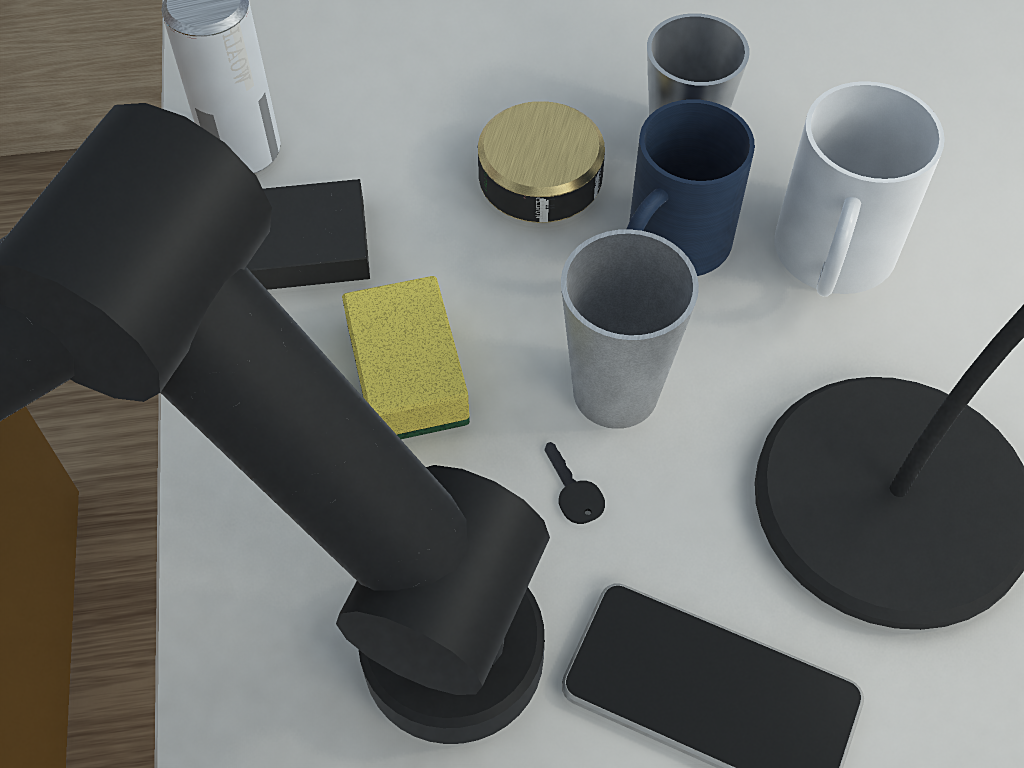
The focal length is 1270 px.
Could you estimate how far the sponge at 407,357 is from the camera? Round it.
=> 76 centimeters.
In this photo, does the can at 541,161 lie less than 60 centimeters from the point the shot was taken from? (yes/no)
=> No.
Not the pixel distance, the real one: how far is the spot at pixel 277,694 from the mug at 694,155? Round it.
=> 42 centimeters.
Estimate the real-world distance between the can at 541,161 and the key at 575,492. Round it.
=> 23 centimeters.
Work out how far the mug at 694,155 is from the camera's viewpoint. Round it.
=> 83 centimeters.
For the spot at pixel 105,138 and the spot at pixel 556,271, which is farther from the camera?
=> The spot at pixel 556,271.
